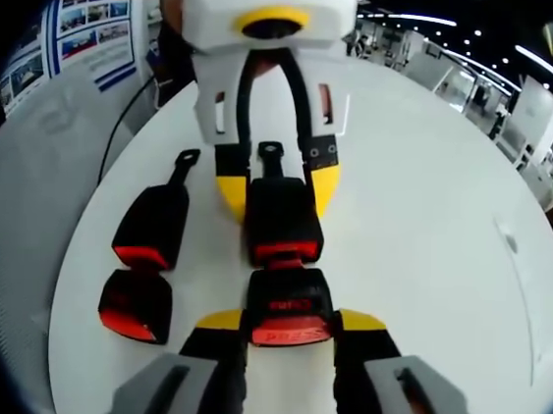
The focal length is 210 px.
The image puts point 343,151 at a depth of 25.0 cm.
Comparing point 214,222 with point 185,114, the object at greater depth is point 185,114.
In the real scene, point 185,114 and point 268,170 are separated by 23.0 cm, point to point.
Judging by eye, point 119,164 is 22.7 cm from the camera.
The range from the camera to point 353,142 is 26.8 cm.
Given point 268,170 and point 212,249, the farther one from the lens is point 268,170.
